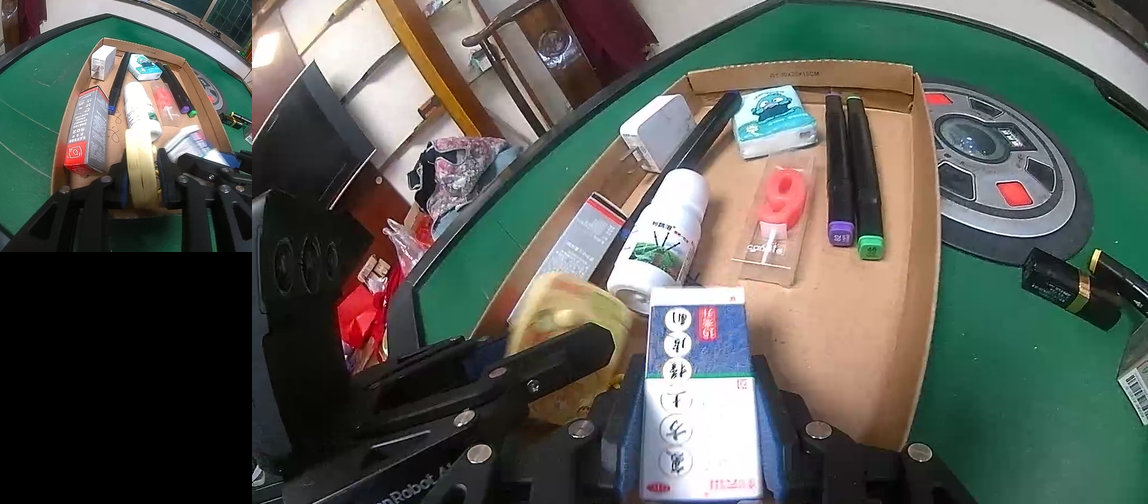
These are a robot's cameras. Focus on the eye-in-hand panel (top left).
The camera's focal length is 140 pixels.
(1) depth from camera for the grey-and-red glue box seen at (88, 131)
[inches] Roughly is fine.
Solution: 4 in.
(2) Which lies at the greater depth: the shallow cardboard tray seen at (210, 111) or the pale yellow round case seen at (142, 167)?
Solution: The shallow cardboard tray.
